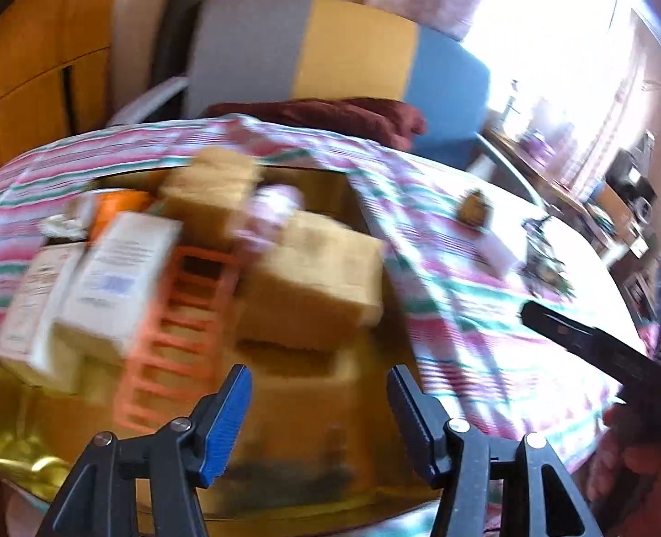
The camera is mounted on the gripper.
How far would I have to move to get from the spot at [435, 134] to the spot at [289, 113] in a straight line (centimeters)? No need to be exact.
roughly 61 centimetres
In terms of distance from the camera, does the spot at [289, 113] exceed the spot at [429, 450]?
yes
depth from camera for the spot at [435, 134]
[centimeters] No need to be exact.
About 94 centimetres.
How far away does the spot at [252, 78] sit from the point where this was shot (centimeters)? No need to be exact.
76 centimetres from the camera.
